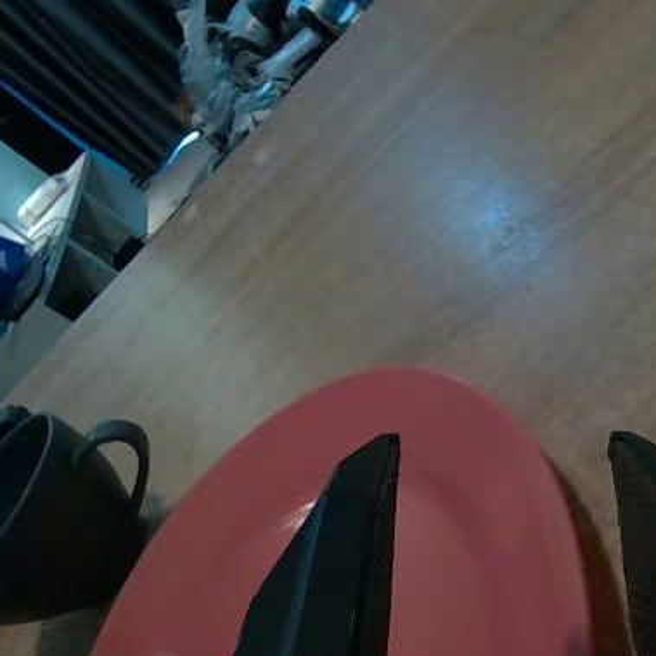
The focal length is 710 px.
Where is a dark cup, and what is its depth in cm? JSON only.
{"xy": [42, 537], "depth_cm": 27.2}
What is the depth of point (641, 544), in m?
0.10
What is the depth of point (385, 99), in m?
0.44
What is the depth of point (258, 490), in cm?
25.8
